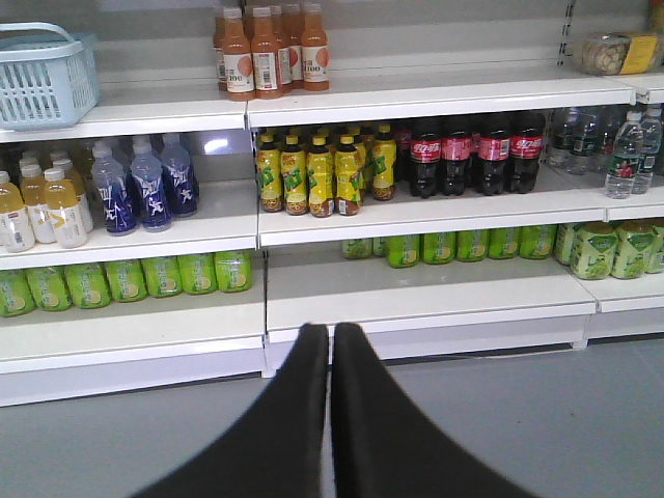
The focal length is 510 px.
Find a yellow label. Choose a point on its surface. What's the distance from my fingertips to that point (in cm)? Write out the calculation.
Where the fingertips would meet: pixel (331, 361), depth ≈ 12.0 cm
Yellow label: pixel (641, 47), depth ≈ 126.9 cm
Forward = object depth − fingertip depth = 126.9 − 12.0 = 114.9 cm
Right of the fingertips ≈ 76.4 cm
Down from the fingertips ≈ -48.9 cm
Straight-line distance = √(forward² + right² + down²) = √(114.9² + 76.4² + (-48.9)²) = 146.4 cm
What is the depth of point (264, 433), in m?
0.073
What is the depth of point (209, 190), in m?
1.499
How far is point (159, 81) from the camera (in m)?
1.389
